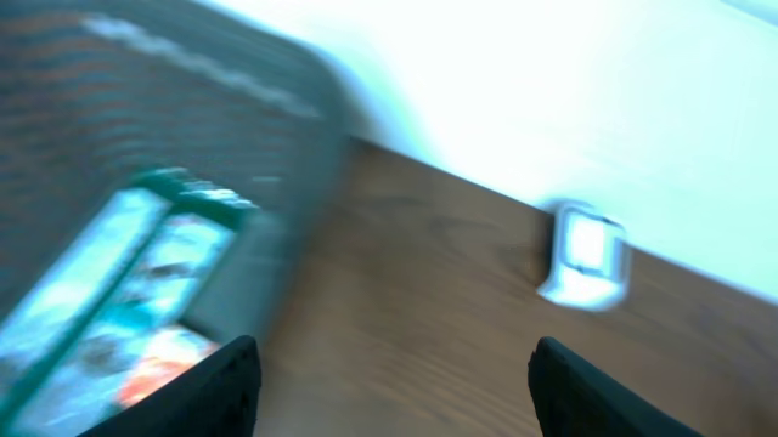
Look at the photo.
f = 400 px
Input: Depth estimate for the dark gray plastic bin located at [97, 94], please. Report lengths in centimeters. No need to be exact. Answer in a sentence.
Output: The z-distance from the camera to the dark gray plastic bin located at [97, 94] is 39 cm.
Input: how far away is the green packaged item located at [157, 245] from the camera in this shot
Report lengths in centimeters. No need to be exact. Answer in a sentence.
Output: The camera is separated from the green packaged item located at [157, 245] by 44 cm.
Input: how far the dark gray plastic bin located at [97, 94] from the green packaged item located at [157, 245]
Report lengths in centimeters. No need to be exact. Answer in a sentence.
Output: The straight-line distance between the dark gray plastic bin located at [97, 94] and the green packaged item located at [157, 245] is 17 cm.
